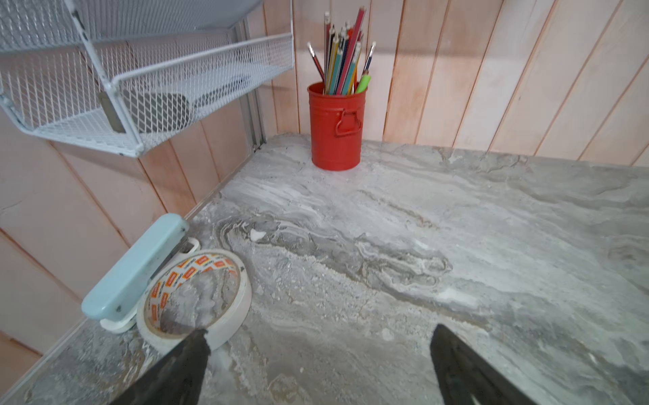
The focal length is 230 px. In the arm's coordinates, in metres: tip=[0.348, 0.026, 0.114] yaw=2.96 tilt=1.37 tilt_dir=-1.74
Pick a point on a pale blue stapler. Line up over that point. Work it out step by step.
Pale blue stapler: at (134, 270)
Going straight down, the gripper lands at: (324, 404)
Gap right in the picture ≈ -0.168 m
Gap up in the picture ≈ 0.081 m
Picture right, in the arm's axes = (cos(yaw), sin(yaw)) = (cos(2.96), sin(2.96)) = (-0.984, 0.181)
Picture up, in the arm's axes = (-sin(yaw), cos(yaw)) = (-0.181, -0.984)
Move = gap right × picture right + gap up × picture up = -0.168 × (-0.984, 0.181) + 0.081 × (-0.181, -0.984) = (0.151, -0.110) m
Goal = tip + move = (0.348, 0.026) + (0.151, -0.110) = (0.499, -0.084) m
Length of the move = √(0.151² + (-0.110)²) = 0.187 m
Lined up before moving (within 0.02 m)? 0.187 ≥ 0.02, so no
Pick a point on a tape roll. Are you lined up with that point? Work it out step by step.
Tape roll: at (197, 297)
Going straight down, the gripper lands at: (324, 404)
Gap right in the picture ≈ -0.122 m
Gap up in the picture ≈ 0.076 m
Picture right, in the arm's axes = (cos(yaw), sin(yaw)) = (cos(2.96), sin(2.96)) = (-0.984, 0.181)
Picture up, in the arm's axes = (-sin(yaw), cos(yaw)) = (-0.181, -0.984)
Move = gap right × picture right + gap up × picture up = -0.122 × (-0.984, 0.181) + 0.076 × (-0.181, -0.984) = (0.106, -0.097) m
Goal = tip + move = (0.348, 0.026) + (0.106, -0.097) = (0.454, -0.071) m
Length of the move = √(0.106² + (-0.097)²) = 0.144 m
Lined up (within 0.02 m)? 0.144 ≥ 0.02, so no
